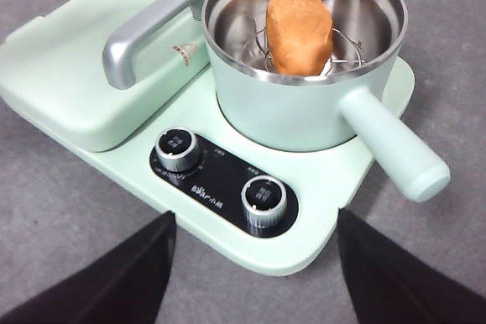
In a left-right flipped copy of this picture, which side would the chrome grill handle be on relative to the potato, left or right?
Right.

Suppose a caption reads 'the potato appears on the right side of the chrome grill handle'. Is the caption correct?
Yes.

